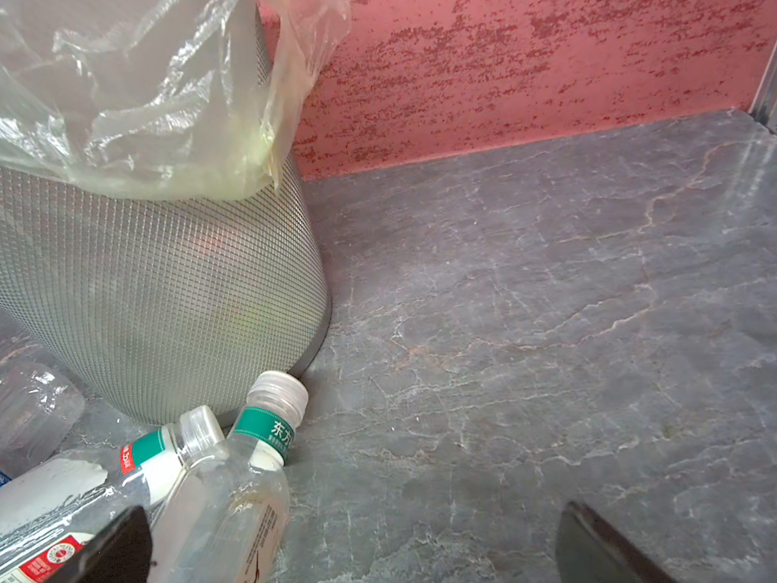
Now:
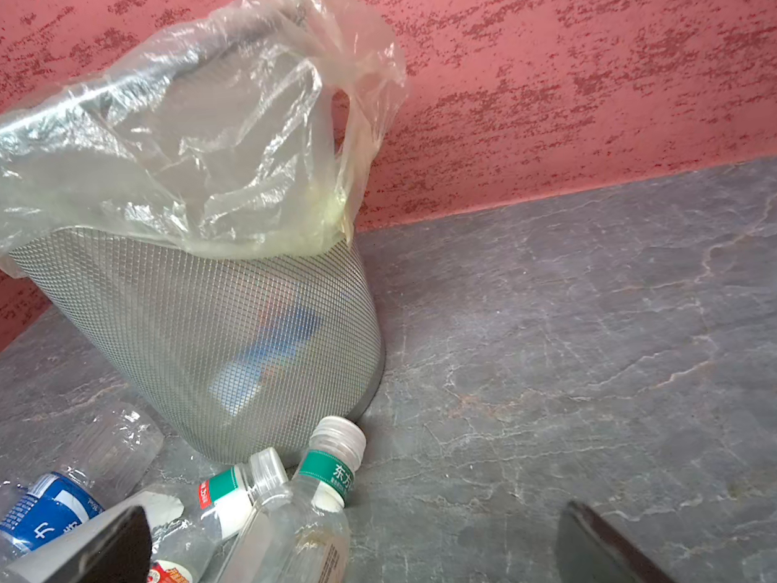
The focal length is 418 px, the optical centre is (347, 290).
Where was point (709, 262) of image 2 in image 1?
[651, 212]
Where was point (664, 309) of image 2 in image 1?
[609, 259]
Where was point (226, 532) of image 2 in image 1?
[154, 497]
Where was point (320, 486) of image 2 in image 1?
[258, 444]
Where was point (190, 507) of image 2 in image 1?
[114, 473]
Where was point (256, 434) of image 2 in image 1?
[187, 392]
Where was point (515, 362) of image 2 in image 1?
[463, 313]
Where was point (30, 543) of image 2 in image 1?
out of view
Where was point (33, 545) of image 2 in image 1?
out of view
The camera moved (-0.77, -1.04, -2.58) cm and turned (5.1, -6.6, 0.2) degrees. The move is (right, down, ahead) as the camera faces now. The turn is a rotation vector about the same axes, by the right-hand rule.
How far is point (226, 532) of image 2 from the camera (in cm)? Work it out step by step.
Same point in image 1: (154, 497)
Lens distortion: small, but non-square pixels can throw off triangulation
Depth by eye ~ 29.8 cm
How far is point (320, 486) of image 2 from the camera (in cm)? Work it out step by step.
Same point in image 1: (258, 444)
Lens distortion: small, but non-square pixels can throw off triangulation
Depth by eye ~ 28.1 cm
